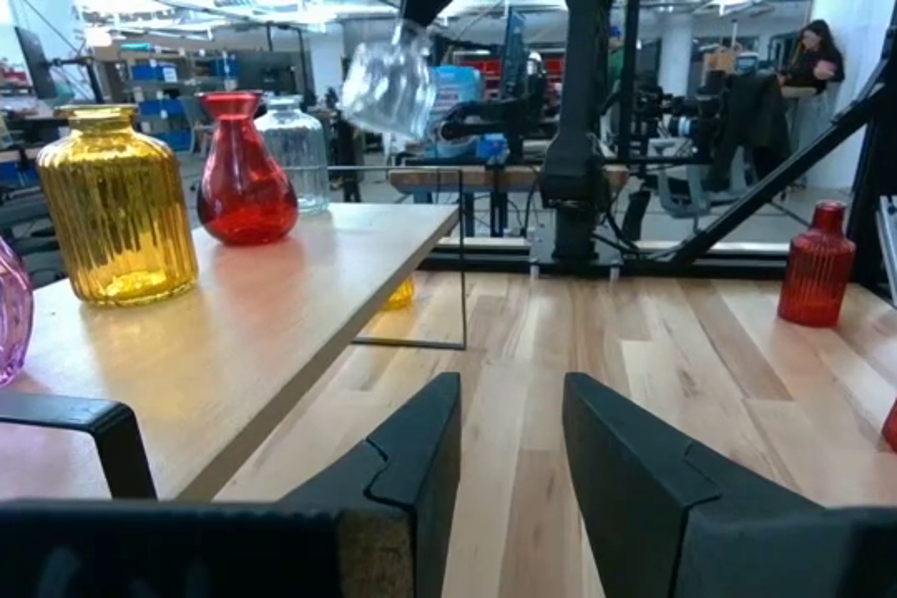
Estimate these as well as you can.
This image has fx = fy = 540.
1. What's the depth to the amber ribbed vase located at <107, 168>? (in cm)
24.6 centimetres.
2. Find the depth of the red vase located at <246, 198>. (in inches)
14.3 inches.
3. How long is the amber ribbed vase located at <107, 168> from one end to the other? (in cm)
9.4 centimetres.
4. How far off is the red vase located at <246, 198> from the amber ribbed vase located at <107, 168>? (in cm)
11.9 centimetres.
